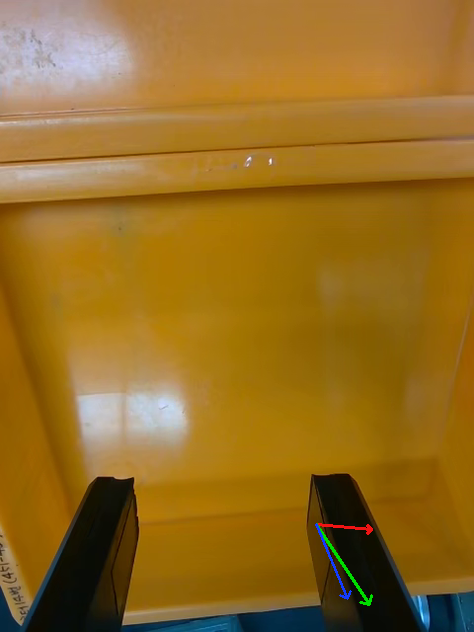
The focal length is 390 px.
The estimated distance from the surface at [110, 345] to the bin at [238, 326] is 8.5 cm.
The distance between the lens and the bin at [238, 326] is 25.3 cm.
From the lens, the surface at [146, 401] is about 27.2 cm away.
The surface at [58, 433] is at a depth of 27.9 cm.
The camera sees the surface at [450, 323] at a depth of 26.2 cm.
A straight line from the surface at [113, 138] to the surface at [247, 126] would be 5.2 cm long.
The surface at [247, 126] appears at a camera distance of 14.9 cm.
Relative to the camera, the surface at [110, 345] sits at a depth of 25.3 cm.
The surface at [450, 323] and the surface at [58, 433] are 28.5 cm apart.
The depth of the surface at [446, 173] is 16.0 cm.
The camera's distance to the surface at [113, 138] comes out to 14.8 cm.
